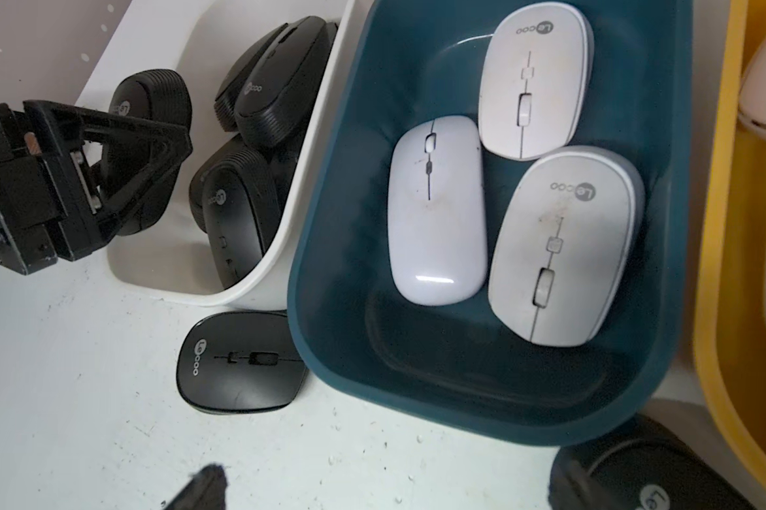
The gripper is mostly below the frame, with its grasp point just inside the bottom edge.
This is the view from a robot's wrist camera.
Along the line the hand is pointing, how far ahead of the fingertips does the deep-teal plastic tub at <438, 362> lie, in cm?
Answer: 12.1 cm
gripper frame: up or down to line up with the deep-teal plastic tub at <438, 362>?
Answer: down
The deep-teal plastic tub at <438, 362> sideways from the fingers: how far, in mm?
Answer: right 25 mm
